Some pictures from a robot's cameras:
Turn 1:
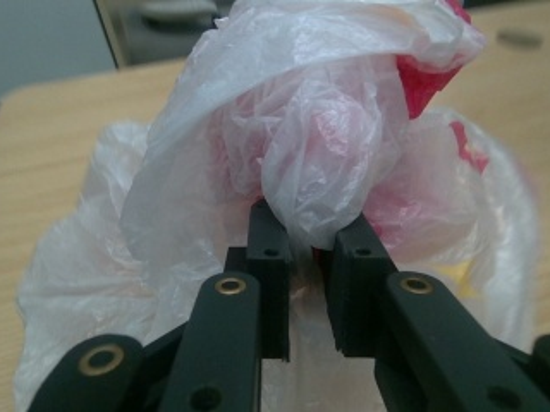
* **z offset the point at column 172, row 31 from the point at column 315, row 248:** 66.4 inches
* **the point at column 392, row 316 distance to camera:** 2.7 inches
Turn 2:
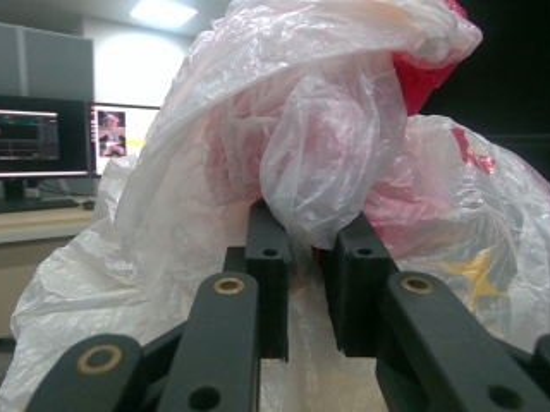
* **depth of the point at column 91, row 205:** 60.3 inches
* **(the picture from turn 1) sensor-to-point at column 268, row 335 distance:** 3.2 inches
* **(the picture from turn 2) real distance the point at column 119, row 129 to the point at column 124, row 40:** 49.3 inches
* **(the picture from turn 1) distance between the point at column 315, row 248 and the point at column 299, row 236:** 0.2 inches
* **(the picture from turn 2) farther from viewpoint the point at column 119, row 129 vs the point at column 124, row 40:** The point at column 124, row 40
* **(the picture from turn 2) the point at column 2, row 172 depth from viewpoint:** 59.0 inches
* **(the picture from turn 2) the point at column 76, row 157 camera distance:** 64.6 inches
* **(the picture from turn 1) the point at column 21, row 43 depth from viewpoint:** 46.4 inches
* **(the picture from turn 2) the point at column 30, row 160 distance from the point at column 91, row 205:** 13.2 inches
